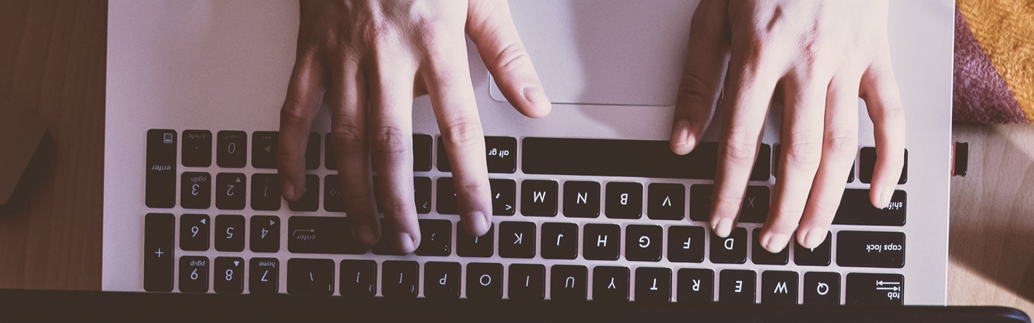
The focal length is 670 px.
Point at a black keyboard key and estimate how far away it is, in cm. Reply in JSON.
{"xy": [620, 161], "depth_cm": 30.1}
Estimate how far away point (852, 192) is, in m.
0.304
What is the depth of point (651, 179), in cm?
30.2
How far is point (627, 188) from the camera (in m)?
0.302
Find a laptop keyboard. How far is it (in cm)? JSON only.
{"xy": [525, 233], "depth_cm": 30.5}
